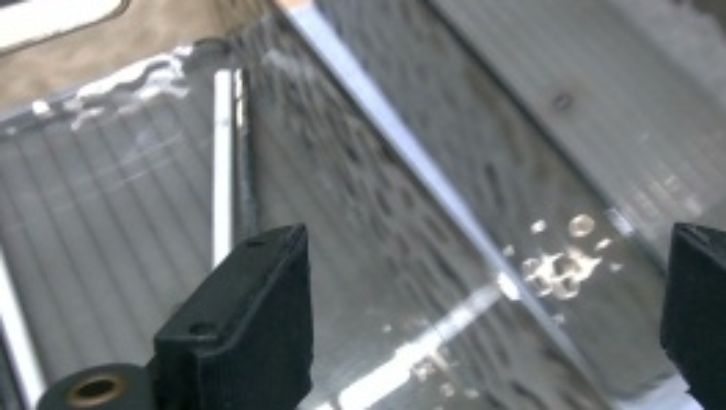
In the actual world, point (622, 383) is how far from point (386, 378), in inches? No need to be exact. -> 3
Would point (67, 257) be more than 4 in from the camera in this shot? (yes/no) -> yes
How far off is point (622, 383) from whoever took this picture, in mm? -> 196
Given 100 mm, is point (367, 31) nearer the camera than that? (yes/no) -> no
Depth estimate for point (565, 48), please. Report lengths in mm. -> 307
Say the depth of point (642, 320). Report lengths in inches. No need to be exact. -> 7
